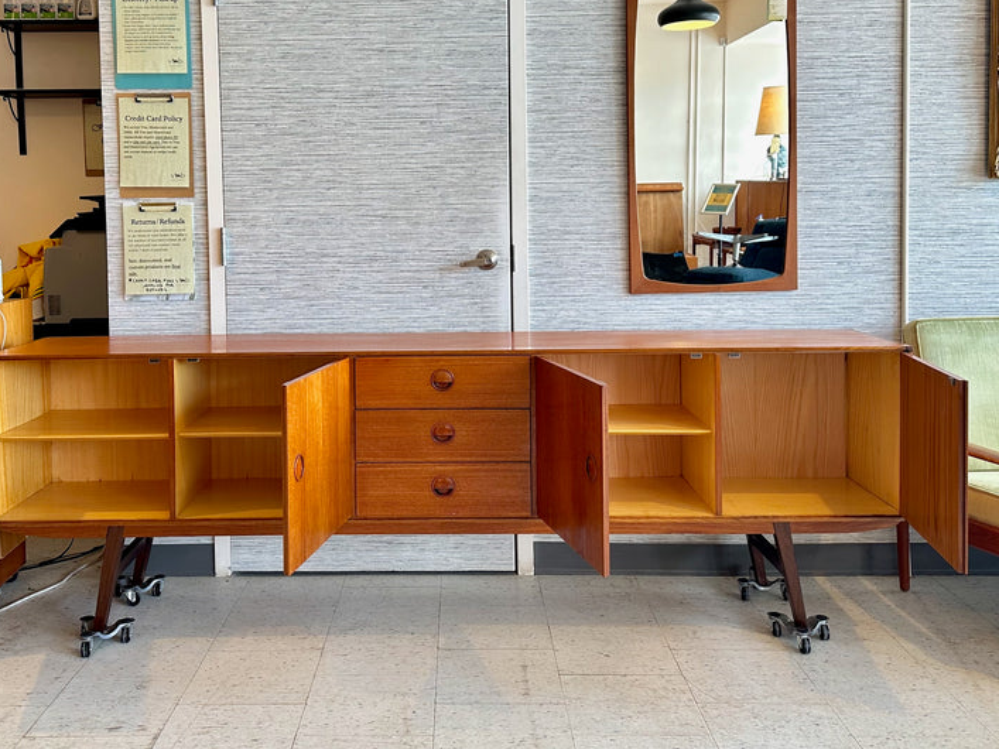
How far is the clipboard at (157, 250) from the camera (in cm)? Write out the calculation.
Edge pixels: (157, 201), (157, 297)
Physical size ≈ 33.1 cm
Apparent size = 297 - 201 = 96 px
Focal length ≈ 880 px
Depth = focal length × physical size / apparent size = 880 × 33.1 / 96 = 303.4 cm
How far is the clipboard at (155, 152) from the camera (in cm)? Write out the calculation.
Edge pixels: (155, 94), (155, 198)
Physical size ≈ 36.0 cm
Apparent size = 198 - 94 = 104 px
Depth = focal length × physical size / apparent size = 880 × 36.0 / 104 = 304.6 cm
